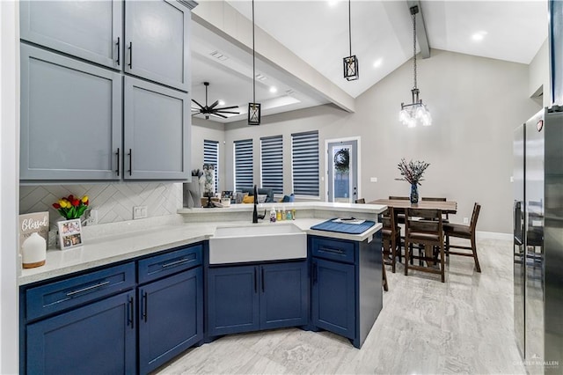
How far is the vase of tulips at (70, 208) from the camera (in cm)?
177.1
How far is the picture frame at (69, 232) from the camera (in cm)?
170.8
